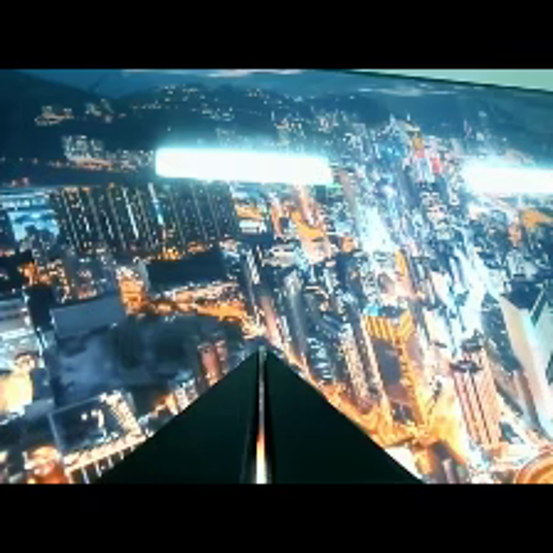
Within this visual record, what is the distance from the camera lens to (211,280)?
0.720 meters

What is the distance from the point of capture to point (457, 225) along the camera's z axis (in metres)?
0.873

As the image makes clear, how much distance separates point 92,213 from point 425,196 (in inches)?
19.17

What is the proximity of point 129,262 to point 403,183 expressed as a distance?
0.439 meters

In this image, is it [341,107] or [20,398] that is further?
[341,107]

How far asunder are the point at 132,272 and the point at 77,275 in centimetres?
6.2

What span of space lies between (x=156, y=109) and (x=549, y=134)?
696 mm

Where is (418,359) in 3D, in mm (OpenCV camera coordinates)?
(196, 90, 722)

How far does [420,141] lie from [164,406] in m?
0.618

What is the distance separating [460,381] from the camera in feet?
2.354

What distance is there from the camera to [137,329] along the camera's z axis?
660 mm

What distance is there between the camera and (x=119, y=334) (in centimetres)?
65.2

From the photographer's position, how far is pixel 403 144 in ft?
3.122

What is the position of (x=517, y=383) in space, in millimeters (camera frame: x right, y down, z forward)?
(322, 122, 735)

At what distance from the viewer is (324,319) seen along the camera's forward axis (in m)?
0.725

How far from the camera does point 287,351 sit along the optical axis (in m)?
0.688

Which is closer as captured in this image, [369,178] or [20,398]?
[20,398]

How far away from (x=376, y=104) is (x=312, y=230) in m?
0.324

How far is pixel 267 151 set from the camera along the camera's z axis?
2.857 ft

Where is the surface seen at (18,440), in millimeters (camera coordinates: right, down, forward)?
(-227, 148, 565)
